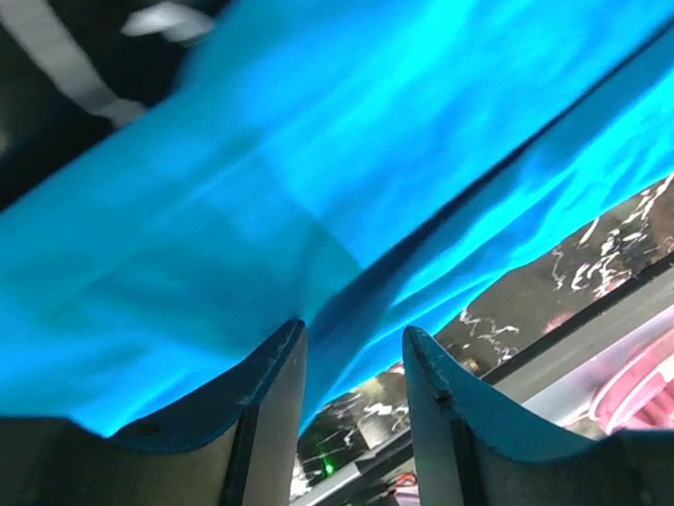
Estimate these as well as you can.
The camera is separated from pixel [285, 59] by 3.7 inches.
Between pixel [140, 312] and pixel [13, 113], the lens is nearest to pixel [13, 113].
Of pixel [147, 328] and pixel [220, 80], the one in front from the camera's view is pixel [220, 80].
The distance of pixel [147, 328] from pixel [285, 59] is about 3.0 inches.
The estimated depth of pixel [280, 486] from the camera is 4.3 inches.
Measured from the camera, pixel [606, 19] is 4.9 inches away.
